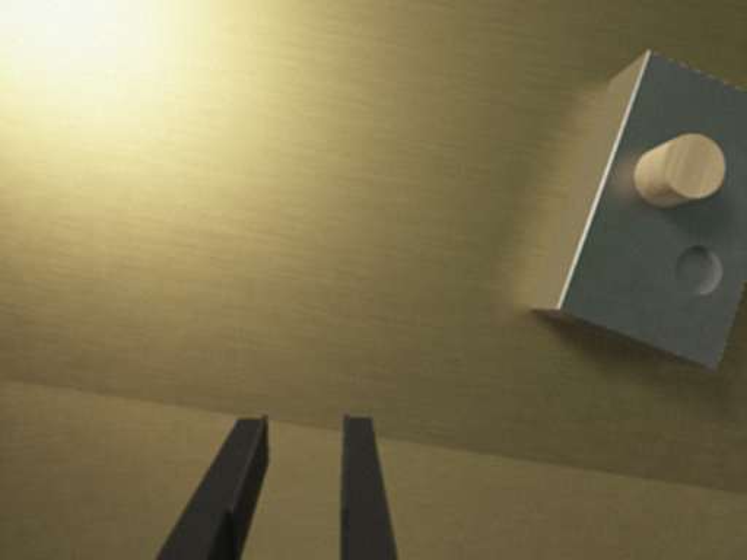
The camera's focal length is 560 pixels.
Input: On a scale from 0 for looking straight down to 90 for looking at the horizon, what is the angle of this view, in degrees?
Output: 5°.
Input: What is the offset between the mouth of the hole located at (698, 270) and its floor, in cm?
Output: 0.4 centimeters.
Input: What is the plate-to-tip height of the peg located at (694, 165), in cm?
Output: 1.8 centimeters.
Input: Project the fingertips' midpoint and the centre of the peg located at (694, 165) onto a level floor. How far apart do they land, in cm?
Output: 15.2 centimeters.
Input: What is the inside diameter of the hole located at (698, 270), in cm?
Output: 1.9 centimeters.
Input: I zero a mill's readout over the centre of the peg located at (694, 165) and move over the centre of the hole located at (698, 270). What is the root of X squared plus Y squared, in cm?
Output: 3.8 centimeters.
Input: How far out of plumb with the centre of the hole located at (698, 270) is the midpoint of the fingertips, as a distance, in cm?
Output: 15.0 centimeters.
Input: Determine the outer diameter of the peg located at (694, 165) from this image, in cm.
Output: 2.3 centimeters.
